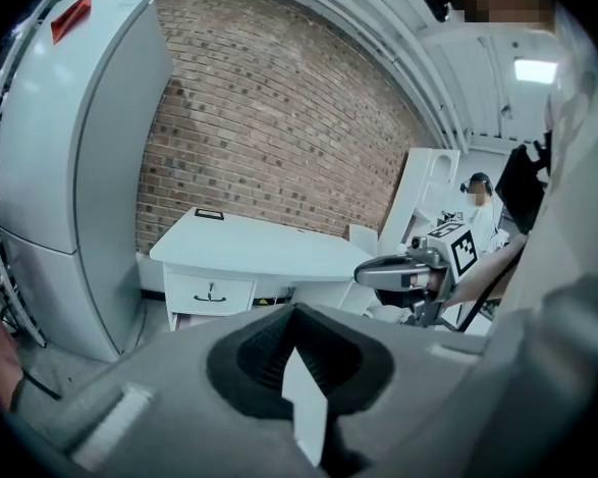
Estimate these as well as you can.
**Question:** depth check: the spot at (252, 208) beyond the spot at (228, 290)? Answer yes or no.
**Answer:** yes

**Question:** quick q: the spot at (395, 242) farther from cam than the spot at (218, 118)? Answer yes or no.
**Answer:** yes

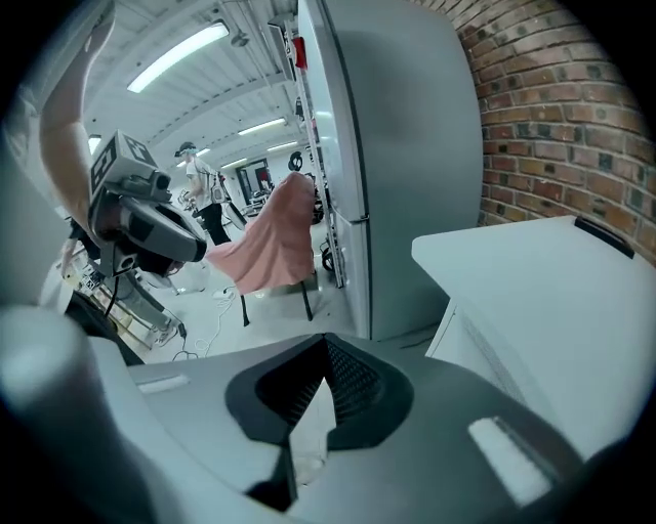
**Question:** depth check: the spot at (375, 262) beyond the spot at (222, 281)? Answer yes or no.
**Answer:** no

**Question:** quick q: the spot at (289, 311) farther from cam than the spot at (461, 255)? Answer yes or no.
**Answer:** yes

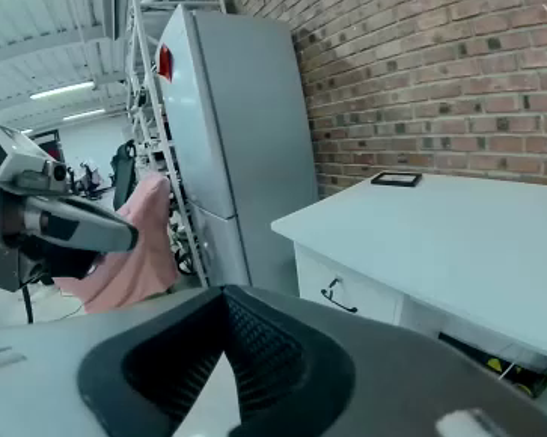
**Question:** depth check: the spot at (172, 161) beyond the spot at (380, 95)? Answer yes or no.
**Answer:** yes

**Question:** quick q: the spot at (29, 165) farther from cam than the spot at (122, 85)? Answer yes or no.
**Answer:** no

